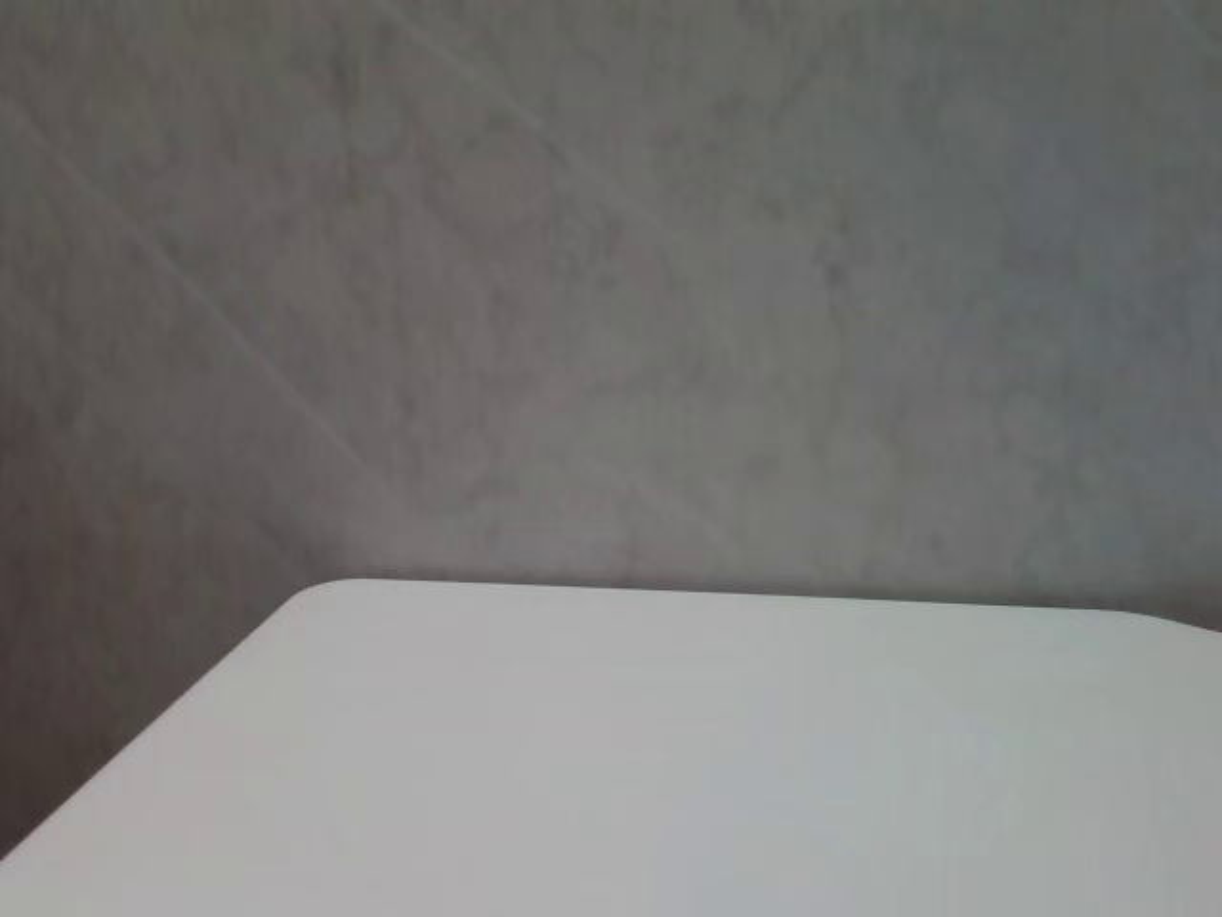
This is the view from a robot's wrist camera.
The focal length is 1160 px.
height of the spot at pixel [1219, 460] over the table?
0.067 m
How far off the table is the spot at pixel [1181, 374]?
0.105 m
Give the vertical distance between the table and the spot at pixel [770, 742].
0.000 m
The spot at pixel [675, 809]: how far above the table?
0.000 m
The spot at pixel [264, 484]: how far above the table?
0.048 m
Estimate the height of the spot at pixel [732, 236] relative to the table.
0.167 m
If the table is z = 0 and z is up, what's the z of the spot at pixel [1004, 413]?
0.088 m
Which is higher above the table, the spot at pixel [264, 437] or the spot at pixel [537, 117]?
the spot at pixel [537, 117]
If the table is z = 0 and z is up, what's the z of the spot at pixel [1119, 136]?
0.204 m
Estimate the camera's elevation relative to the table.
0.216 m
